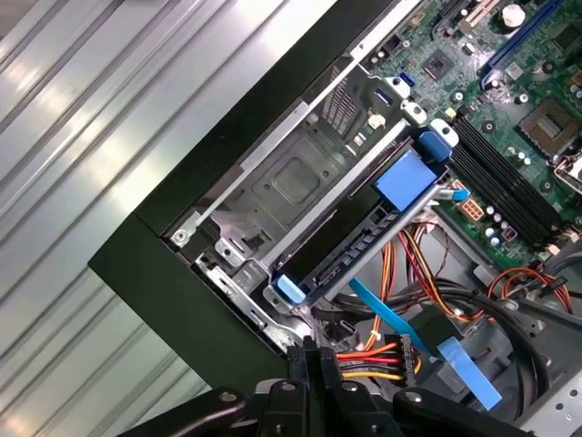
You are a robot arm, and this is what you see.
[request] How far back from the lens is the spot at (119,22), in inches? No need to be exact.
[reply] Looks like 14 in.
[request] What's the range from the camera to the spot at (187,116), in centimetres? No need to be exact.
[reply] About 35 cm.
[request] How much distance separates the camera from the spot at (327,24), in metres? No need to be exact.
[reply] Maybe 0.17 m.
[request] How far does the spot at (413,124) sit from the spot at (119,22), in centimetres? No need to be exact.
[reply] Just about 31 cm.
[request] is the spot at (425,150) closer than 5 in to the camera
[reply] No.
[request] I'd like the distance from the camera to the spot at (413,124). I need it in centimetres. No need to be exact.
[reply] Approximately 19 cm.
